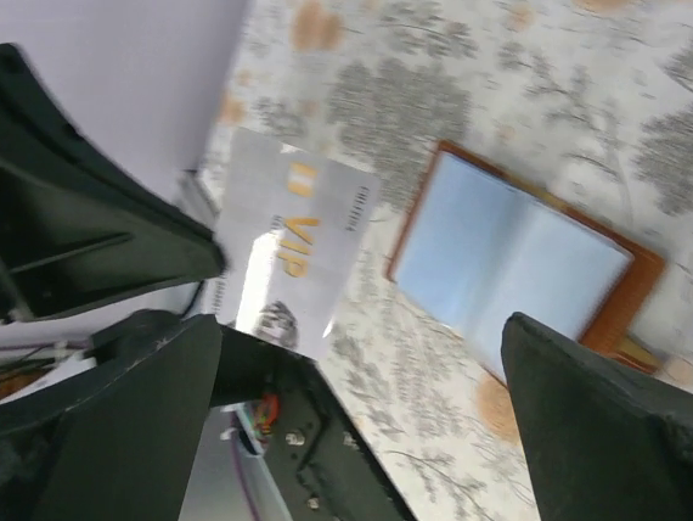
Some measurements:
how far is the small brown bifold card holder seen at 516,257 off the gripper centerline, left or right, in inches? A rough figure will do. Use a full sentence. The left-right offset of the small brown bifold card holder seen at 516,257 with respect to the end effector is 3 in to the right.
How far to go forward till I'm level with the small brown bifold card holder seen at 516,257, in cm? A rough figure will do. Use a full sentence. To be level with the small brown bifold card holder seen at 516,257, the gripper must still advance 10 cm.
